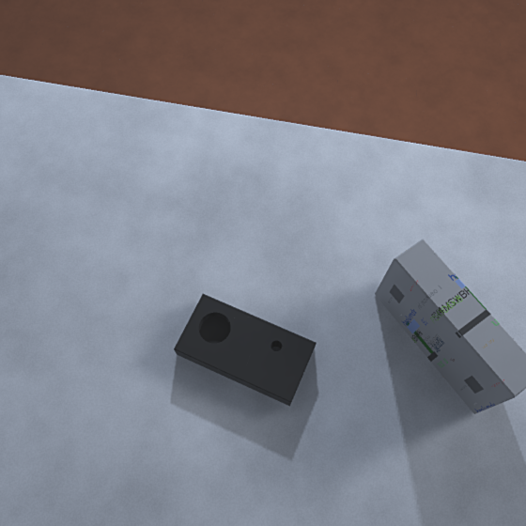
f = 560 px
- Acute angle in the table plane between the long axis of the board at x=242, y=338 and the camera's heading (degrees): 66
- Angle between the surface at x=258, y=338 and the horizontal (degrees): 0
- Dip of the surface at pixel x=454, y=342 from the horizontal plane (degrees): 90
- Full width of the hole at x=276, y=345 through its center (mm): 7
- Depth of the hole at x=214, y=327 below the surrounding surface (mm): 8
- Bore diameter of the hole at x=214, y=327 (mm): 19
